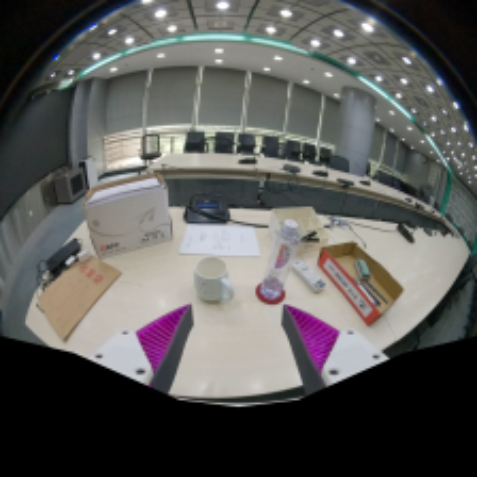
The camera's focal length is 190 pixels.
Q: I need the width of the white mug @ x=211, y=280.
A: 0.084 m
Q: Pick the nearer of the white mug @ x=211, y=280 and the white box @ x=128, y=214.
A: The white mug
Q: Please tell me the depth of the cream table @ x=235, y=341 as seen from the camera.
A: 0.394 m
